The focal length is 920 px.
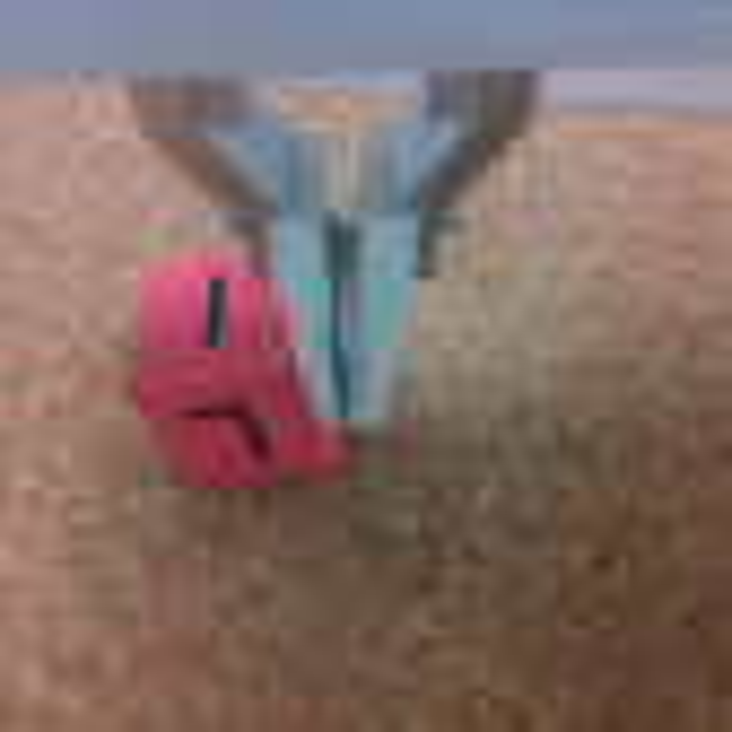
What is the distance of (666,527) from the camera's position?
18.8cm

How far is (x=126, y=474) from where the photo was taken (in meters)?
0.201

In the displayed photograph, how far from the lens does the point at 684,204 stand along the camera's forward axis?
0.245 m

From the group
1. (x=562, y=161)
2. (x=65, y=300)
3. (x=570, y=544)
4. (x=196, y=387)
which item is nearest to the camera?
(x=196, y=387)

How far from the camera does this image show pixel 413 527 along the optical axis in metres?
0.190

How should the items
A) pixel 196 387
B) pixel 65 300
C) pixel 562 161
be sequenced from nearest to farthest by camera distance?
pixel 196 387, pixel 65 300, pixel 562 161

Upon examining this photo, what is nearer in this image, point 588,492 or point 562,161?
point 588,492

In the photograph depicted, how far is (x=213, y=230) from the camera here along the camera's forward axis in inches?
9.70

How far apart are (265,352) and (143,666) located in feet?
0.213

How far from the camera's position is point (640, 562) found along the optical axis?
0.602 feet

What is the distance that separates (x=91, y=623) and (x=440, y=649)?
6.8 cm

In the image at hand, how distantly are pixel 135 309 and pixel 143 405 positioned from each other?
2.70 inches

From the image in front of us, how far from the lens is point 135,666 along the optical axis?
0.175 m

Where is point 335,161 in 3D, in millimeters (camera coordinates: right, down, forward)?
(-11, -59, 261)

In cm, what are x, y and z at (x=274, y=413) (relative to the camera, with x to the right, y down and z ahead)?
(-1.9, 0.9, 17.3)

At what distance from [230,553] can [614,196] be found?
0.458ft

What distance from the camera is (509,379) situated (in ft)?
0.697

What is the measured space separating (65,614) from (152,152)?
0.141 m

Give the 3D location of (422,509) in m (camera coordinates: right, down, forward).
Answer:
(0.010, 0.030, 0.192)

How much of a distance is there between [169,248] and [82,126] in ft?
0.202

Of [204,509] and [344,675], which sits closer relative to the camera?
[344,675]

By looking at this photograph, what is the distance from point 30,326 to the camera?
22.8 cm

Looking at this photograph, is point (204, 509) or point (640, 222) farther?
point (640, 222)
